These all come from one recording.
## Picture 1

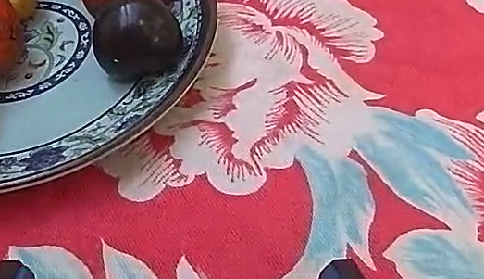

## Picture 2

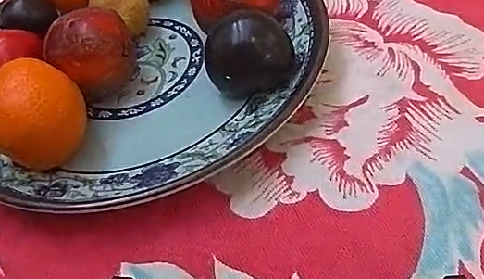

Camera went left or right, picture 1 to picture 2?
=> left
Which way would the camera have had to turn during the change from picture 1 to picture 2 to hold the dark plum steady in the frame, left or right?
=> right
